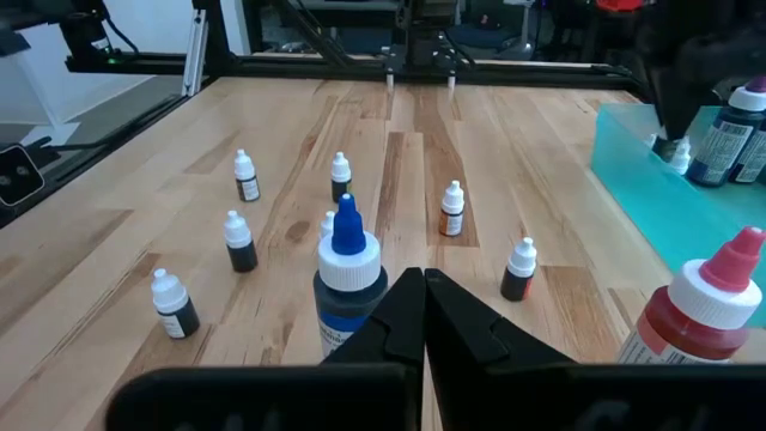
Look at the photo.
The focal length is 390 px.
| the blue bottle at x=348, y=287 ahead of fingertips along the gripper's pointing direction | 0.05 meters |
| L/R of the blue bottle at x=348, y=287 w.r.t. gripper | Left |
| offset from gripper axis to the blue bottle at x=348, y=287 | Left: 0.03 meters, then down: 0.03 meters |
